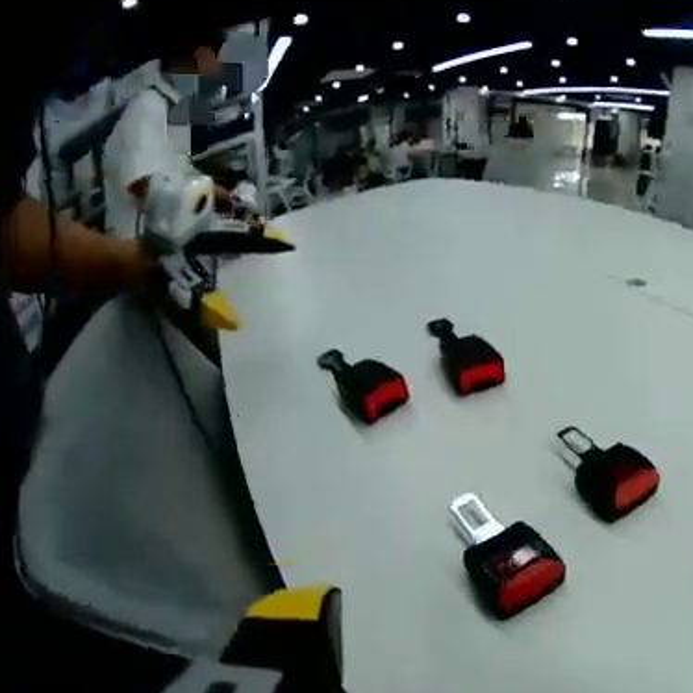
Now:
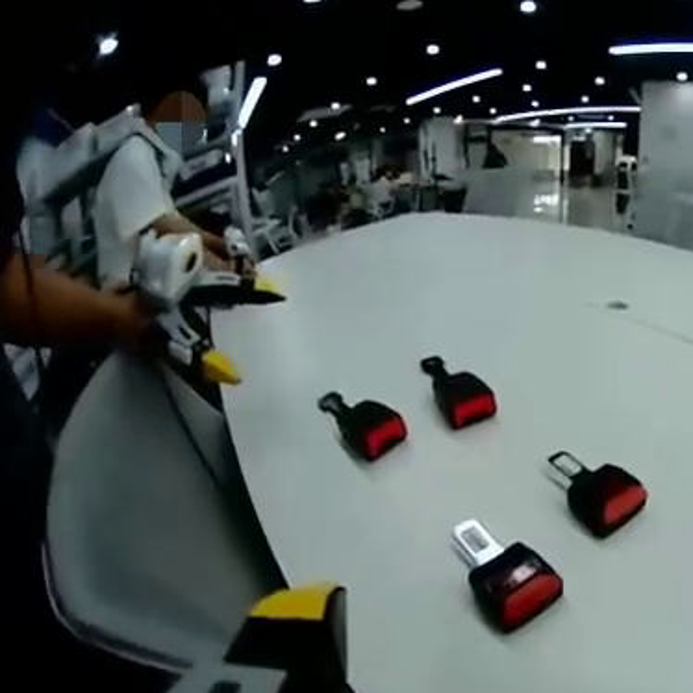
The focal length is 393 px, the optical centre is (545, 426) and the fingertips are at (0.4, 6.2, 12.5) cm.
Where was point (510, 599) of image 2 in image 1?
[509, 583]
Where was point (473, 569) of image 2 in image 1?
[469, 548]
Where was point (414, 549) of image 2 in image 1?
[409, 522]
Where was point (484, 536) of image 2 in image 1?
[483, 512]
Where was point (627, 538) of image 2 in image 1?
[636, 524]
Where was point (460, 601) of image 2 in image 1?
[454, 581]
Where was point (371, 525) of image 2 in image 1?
[365, 493]
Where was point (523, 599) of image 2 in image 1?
[523, 584]
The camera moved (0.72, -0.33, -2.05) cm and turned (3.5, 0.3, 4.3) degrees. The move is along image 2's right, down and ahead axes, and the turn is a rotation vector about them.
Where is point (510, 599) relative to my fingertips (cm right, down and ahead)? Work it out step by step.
In image 1: (509, 583)
Lens distortion: too large to triangulate
Estimated depth ≈ 22.4 cm
Right of the camera ≈ -2.2 cm
Down from the camera ≈ 10.7 cm
From the fingertips = (right, down, depth) - fingertips = (-2.2, 10.7, 22.4) - (0.4, 6.2, 12.5) = (-2.6, 4.5, 9.9) cm
Would closing now pinch that exact spot? no
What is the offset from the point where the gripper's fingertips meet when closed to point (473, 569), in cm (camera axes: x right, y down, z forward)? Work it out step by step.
In image 1: (469, 548)
Lens distortion: too large to triangulate
Estimated depth ≈ 24.3 cm
Right of the camera ≈ -4.8 cm
Down from the camera ≈ 9.4 cm
From the fingertips = (right, down, depth) - fingertips = (-4.8, 9.4, 24.3) - (0.4, 6.2, 12.5) = (-5.2, 3.2, 11.8) cm
Would closing now pinch that exact spot? no
